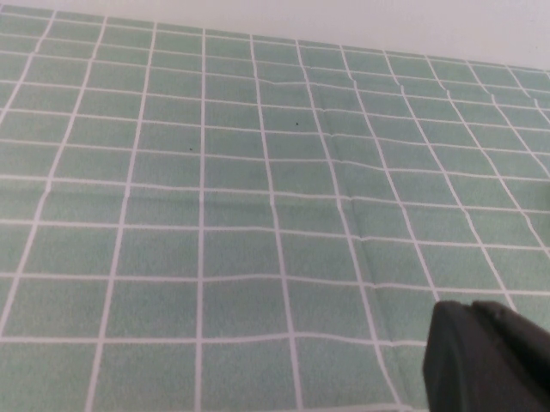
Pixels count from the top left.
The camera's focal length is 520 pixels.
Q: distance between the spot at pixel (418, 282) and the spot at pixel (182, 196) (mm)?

approximately 163 mm

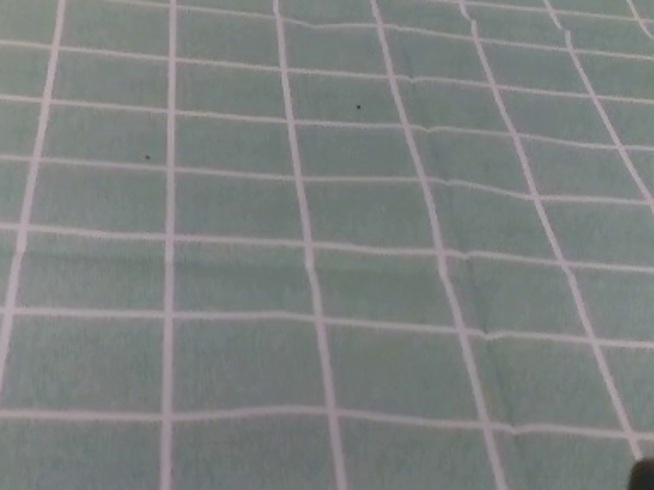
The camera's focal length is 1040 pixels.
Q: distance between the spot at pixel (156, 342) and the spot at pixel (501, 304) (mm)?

approximately 118 mm

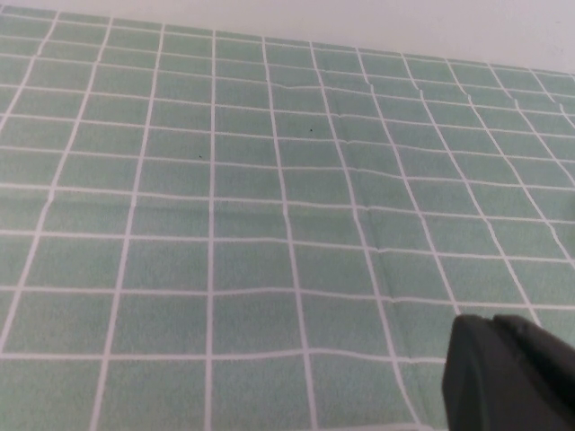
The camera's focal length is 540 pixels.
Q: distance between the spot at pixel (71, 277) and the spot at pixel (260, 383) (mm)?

approximately 119 mm

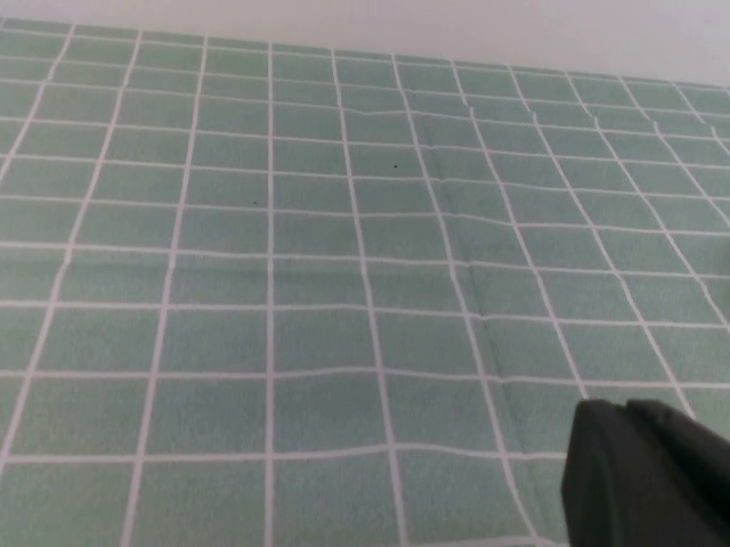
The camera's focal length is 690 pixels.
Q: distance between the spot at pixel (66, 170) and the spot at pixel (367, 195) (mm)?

approximately 173 mm

